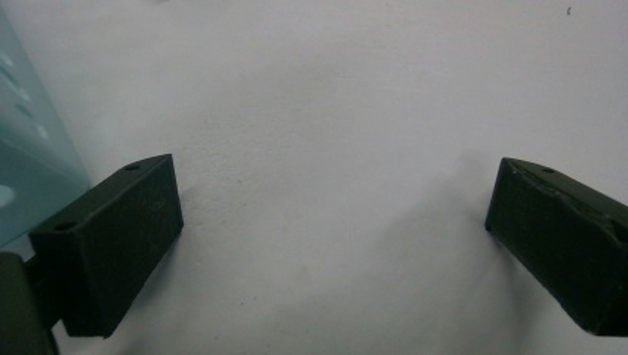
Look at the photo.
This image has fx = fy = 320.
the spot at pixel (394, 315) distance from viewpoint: 3.4 inches.
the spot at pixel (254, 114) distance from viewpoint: 4.4 inches.
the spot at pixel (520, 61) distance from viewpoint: 5.0 inches.
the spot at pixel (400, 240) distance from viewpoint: 3.8 inches.
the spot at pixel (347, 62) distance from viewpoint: 4.8 inches.
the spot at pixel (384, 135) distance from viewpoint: 4.3 inches.
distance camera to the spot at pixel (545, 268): 2.7 inches.
